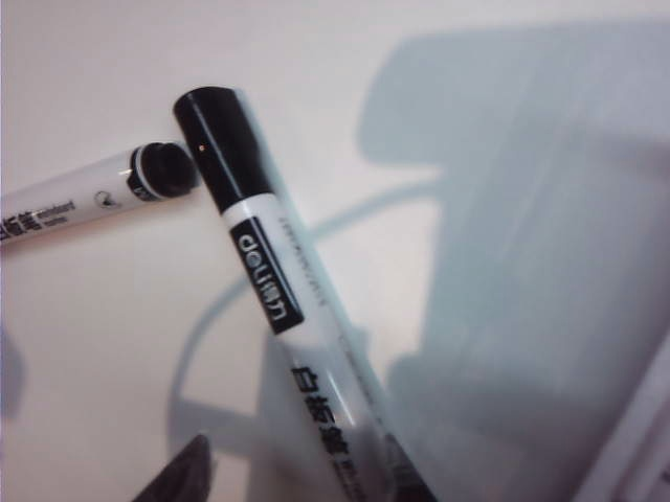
**Please report the up or down distance, in the wrist camera image, between the gripper's pointing line and the marker near [157, 172]. [centimetres]**
up: 3.5

**Looking down the gripper's axis, how far ahead of the tips is the marker near [157, 172], in centimetres? Digits only.**
5.2

**Looking at the image, how far left or right of the fingertips is the marker near [157, 172], in centimetres?**
left: 3.9

